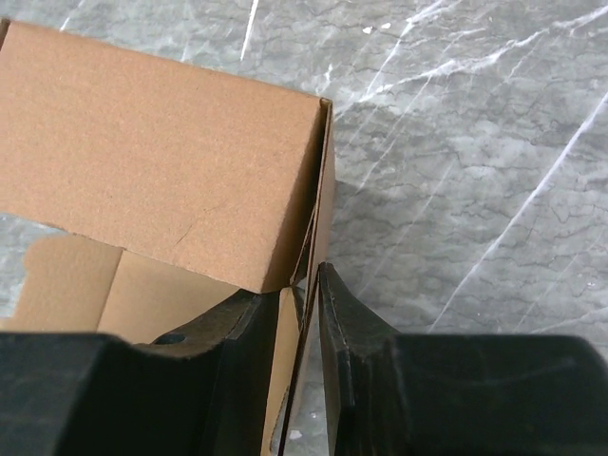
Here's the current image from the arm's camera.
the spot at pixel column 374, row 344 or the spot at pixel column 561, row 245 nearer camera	The spot at pixel column 374, row 344.
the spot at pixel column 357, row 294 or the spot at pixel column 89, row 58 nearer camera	The spot at pixel column 89, row 58.
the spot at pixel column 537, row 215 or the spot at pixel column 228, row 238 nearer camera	The spot at pixel column 228, row 238.
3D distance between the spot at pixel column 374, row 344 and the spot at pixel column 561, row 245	16.5 cm.
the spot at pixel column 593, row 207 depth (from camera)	18.8 cm.
